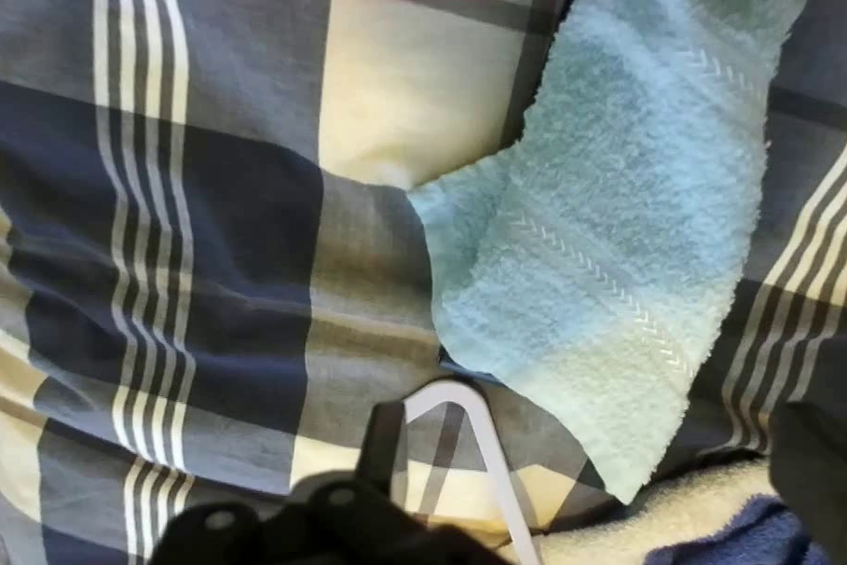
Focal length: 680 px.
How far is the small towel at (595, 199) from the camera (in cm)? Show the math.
Actual size ≈ 10.8 cm
Endpoints: (491, 155), (744, 264)
Size in pixels = √((744 − 491)² + (264 − 155)²) = 275 px
Depth = focal length × actual size / size in pixels = 680 × 10.8 / 275 = 26.7 cm
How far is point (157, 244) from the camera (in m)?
0.319
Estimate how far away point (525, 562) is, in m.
0.386
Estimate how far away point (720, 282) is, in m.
0.264
